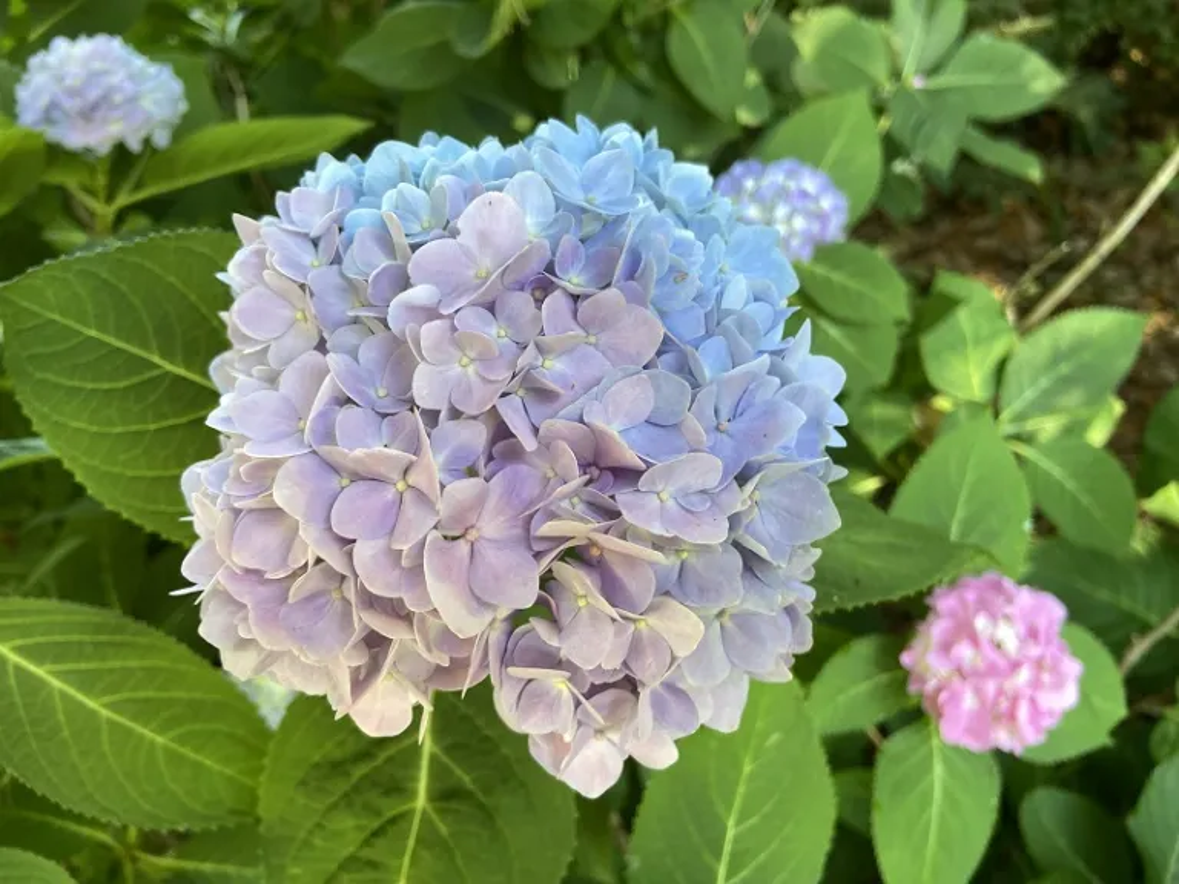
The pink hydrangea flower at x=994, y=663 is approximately 8.5 centimeters in width.
